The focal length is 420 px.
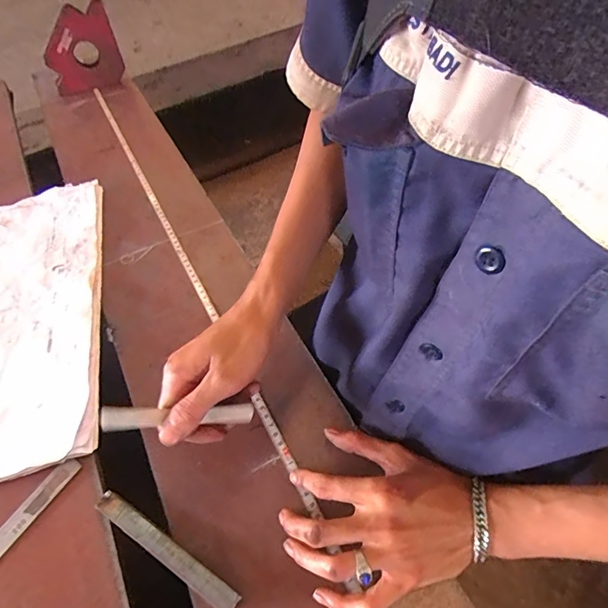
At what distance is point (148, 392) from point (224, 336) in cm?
15.3

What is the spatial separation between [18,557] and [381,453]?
30.5cm

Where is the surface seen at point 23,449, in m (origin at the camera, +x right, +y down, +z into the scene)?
(-0.254, 0.132, 0.384)

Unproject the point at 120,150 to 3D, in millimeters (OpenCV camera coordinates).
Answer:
(-309, -258, 723)

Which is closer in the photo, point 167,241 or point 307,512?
point 307,512

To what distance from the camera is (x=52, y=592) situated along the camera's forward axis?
0.324 metres

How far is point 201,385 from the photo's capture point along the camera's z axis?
314 mm

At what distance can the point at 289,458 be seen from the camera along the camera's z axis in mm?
372

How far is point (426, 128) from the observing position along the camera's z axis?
0.178m

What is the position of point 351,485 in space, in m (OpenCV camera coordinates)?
(0.036, 0.139, 0.319)

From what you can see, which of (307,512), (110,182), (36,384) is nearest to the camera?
(307,512)

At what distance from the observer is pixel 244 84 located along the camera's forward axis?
199.2 centimetres

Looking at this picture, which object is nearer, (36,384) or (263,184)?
(36,384)

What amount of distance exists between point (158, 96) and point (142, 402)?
1674 millimetres

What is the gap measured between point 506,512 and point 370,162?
27.7 centimetres

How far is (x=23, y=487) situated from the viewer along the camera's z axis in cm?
36.8

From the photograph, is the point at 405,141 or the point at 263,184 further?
the point at 263,184

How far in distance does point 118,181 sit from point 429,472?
59.4 centimetres

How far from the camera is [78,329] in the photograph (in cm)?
46.3

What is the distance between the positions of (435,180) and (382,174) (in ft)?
0.087

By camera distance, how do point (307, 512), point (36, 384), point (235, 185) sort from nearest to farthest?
point (307, 512) → point (36, 384) → point (235, 185)

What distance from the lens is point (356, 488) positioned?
0.317 m

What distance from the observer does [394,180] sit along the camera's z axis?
204mm
